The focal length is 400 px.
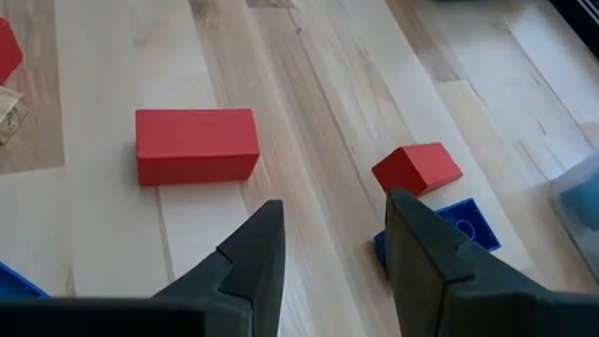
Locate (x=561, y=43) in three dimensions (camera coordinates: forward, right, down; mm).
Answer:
(405, 266, -128)

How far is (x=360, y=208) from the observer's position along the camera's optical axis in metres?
0.241

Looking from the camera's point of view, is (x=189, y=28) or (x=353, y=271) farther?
(x=189, y=28)

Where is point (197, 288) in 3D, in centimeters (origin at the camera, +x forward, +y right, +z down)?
(6.3, -1.6, 1.9)

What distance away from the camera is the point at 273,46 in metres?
0.282

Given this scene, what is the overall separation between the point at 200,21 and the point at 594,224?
29.8cm

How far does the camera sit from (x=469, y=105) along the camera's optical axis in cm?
31.6

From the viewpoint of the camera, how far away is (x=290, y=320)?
0.649 feet

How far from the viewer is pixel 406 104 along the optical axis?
0.295 metres

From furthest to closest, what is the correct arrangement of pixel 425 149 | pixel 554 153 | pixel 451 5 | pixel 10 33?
pixel 451 5 → pixel 554 153 → pixel 425 149 → pixel 10 33

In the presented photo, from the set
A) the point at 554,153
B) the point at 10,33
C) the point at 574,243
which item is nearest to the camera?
the point at 10,33

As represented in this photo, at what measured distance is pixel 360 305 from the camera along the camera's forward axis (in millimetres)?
213

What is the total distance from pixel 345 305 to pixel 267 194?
7.2 centimetres

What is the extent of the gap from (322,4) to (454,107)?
13.5cm

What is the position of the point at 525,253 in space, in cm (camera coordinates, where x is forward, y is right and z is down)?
(26.4, 14.5, 5.5)

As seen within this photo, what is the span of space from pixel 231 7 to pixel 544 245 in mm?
274

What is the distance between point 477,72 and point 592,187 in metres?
0.127

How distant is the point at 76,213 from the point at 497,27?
1.286 ft

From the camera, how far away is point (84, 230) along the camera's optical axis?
0.186 meters

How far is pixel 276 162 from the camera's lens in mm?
238

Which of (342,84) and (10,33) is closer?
(10,33)

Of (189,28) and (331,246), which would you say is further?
(189,28)

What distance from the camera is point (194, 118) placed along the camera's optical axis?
199mm
